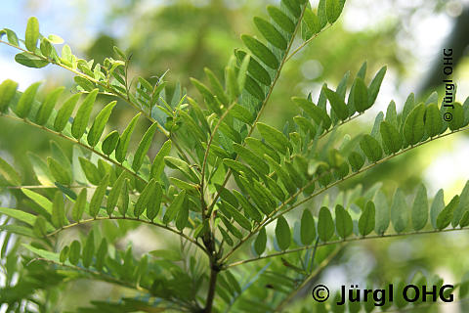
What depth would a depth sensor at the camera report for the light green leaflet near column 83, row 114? 0.354 m
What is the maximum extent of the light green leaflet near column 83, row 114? 0.026 m
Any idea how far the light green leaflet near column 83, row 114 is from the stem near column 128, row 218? 0.059 m
